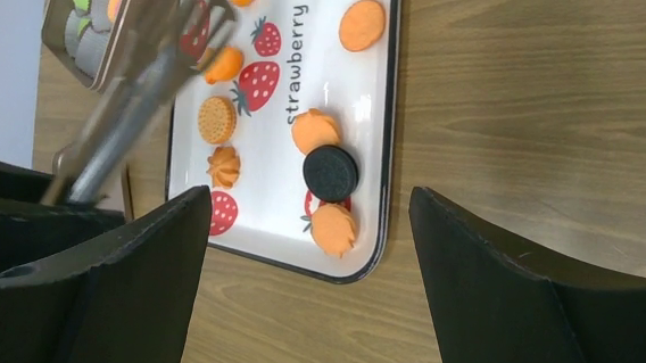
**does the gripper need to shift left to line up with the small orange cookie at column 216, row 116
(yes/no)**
Yes

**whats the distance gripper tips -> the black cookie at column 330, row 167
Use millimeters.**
Around 197 millimeters

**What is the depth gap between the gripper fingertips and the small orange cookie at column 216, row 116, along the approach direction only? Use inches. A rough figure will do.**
Around 8 inches

